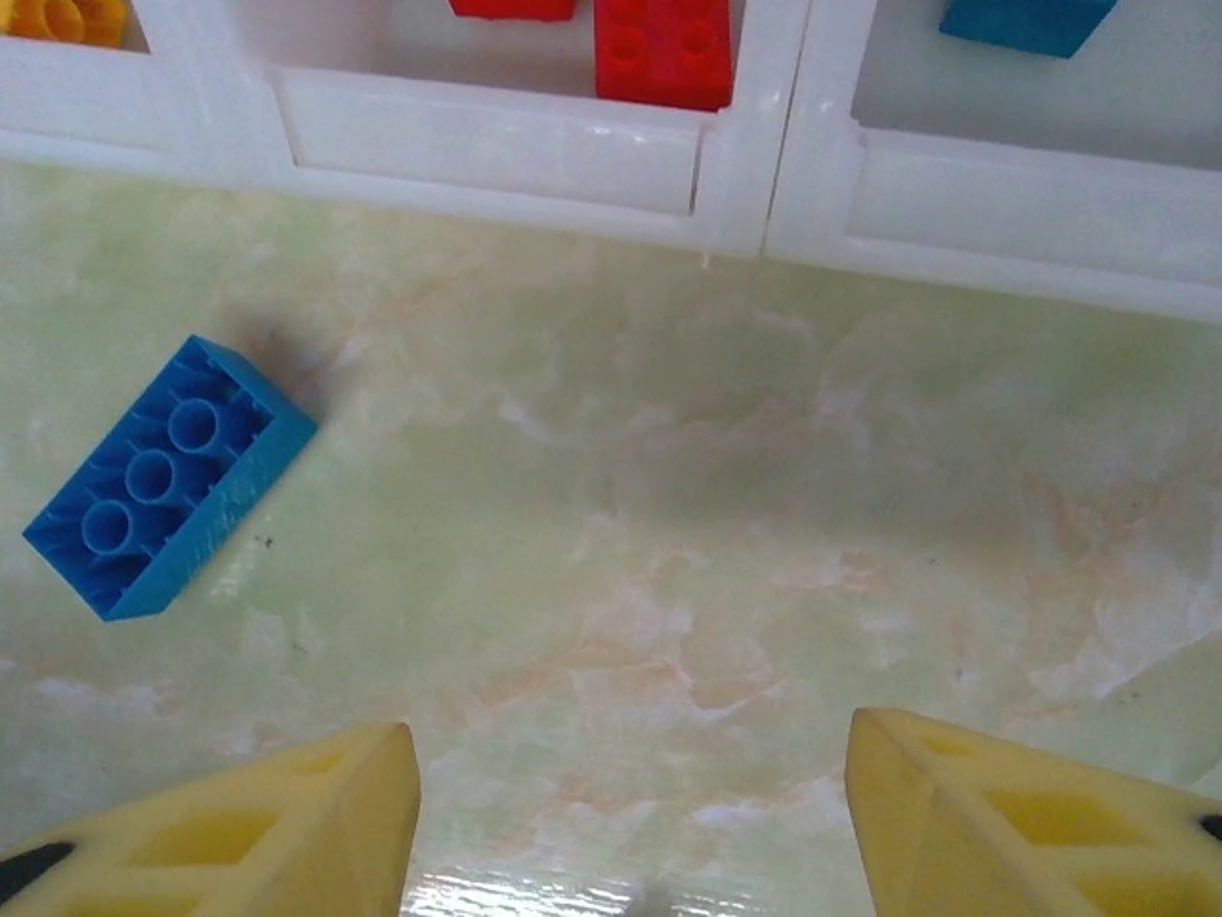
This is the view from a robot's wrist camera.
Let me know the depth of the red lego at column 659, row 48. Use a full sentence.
Seen from the camera, the red lego at column 659, row 48 lies at a depth of 17.1 centimeters.
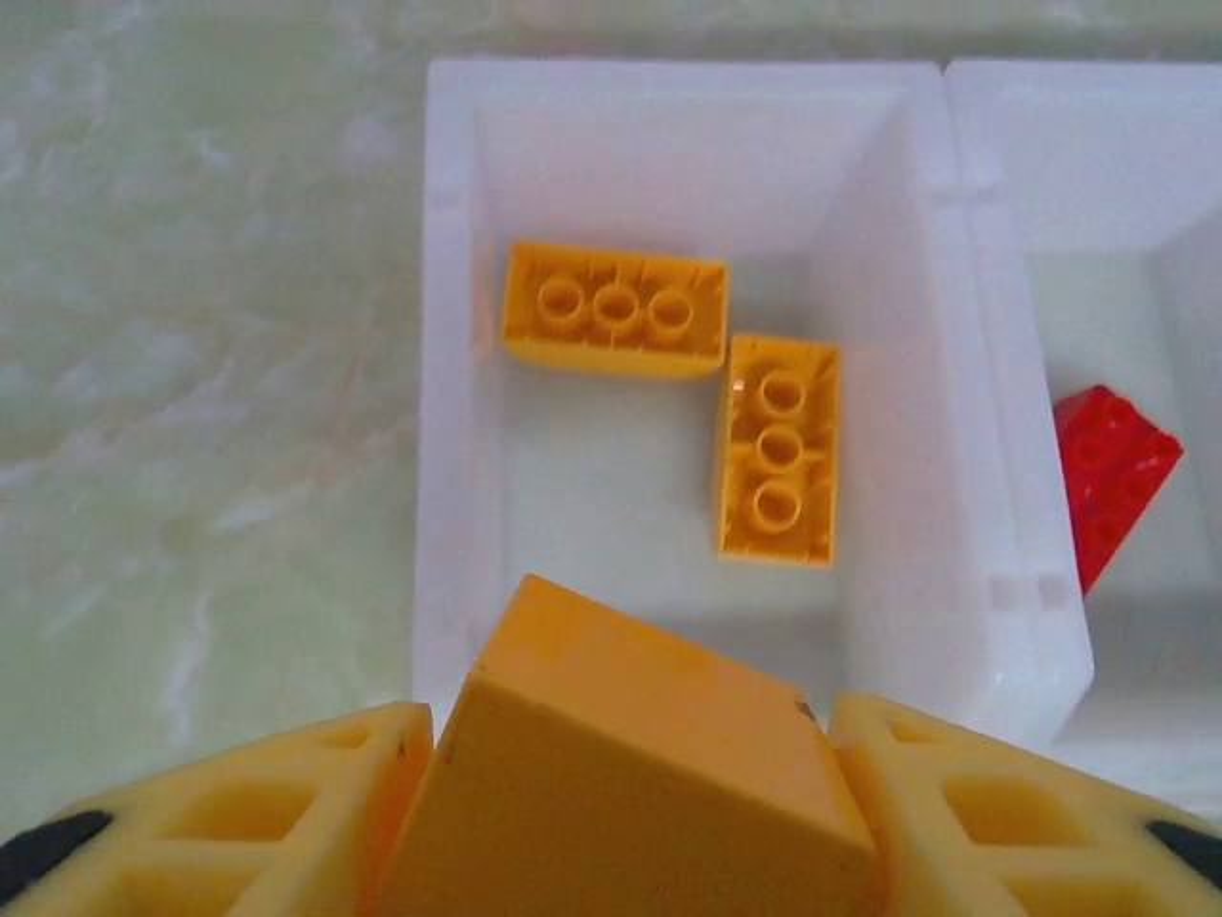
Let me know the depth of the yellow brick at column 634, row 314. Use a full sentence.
Seen from the camera, the yellow brick at column 634, row 314 lies at a depth of 21.6 centimeters.
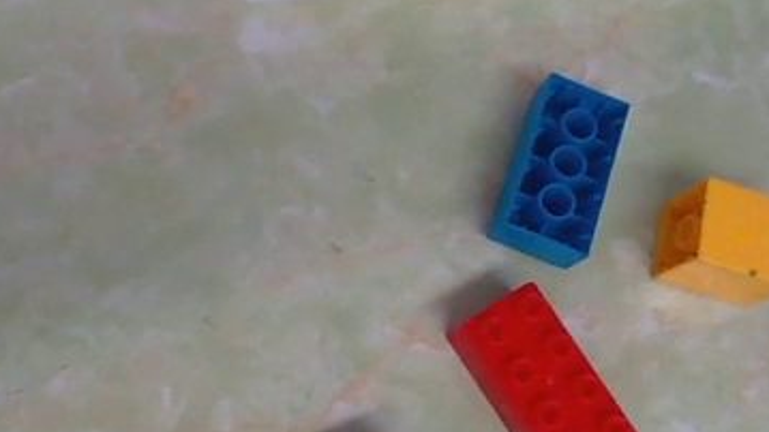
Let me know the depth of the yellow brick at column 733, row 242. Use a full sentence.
Seen from the camera, the yellow brick at column 733, row 242 lies at a depth of 29.0 centimeters.
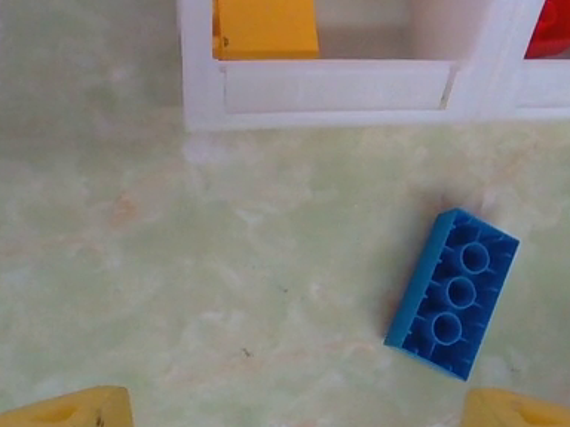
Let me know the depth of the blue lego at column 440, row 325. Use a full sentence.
Seen from the camera, the blue lego at column 440, row 325 lies at a depth of 24.3 centimeters.
